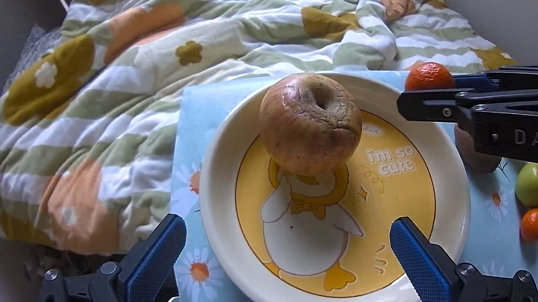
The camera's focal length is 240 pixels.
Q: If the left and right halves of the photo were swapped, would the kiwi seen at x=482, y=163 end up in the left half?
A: yes
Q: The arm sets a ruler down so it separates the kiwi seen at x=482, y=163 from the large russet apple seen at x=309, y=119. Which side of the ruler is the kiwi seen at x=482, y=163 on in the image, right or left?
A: right
